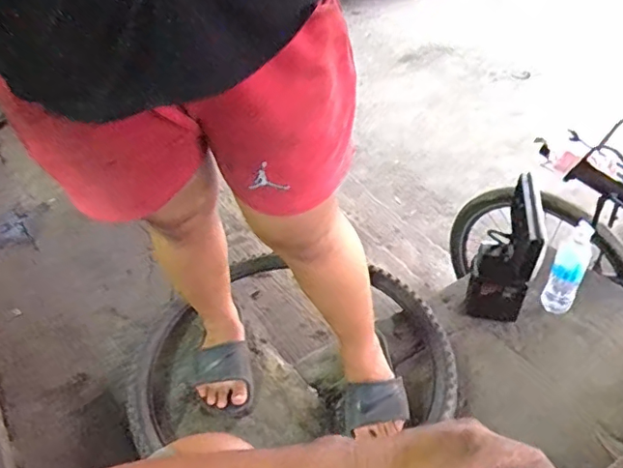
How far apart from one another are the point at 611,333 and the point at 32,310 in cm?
129.5

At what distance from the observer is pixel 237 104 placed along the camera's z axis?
0.569 metres

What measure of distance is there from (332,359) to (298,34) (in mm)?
749

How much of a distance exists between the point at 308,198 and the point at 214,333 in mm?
499

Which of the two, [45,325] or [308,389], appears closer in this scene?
[308,389]

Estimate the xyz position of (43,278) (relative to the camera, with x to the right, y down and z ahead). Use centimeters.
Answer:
(-66.1, 11.1, 137.2)

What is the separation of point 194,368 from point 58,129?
623mm

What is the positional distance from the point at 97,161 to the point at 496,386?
33.14 inches

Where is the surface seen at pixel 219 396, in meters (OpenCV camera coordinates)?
(-0.177, 0.313, 1.072)

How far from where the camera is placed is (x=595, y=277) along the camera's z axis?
4.274 feet

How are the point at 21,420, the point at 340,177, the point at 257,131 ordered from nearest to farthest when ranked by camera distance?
the point at 257,131, the point at 340,177, the point at 21,420

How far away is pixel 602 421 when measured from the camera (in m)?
1.041

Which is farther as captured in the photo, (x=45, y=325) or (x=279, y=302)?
(x=279, y=302)

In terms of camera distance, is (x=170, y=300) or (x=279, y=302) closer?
(x=170, y=300)

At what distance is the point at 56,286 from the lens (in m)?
1.354

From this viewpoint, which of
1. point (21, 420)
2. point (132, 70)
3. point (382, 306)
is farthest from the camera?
point (382, 306)

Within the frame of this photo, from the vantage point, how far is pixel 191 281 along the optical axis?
42.01 inches

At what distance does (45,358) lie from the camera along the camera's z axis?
1.255 metres

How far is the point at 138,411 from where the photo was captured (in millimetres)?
1087

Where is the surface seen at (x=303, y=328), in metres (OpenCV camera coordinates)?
(-0.021, 0.256, 1.517)

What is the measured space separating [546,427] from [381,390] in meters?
0.313

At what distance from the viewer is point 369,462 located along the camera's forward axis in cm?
41.1

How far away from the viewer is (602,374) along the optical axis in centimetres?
111.3
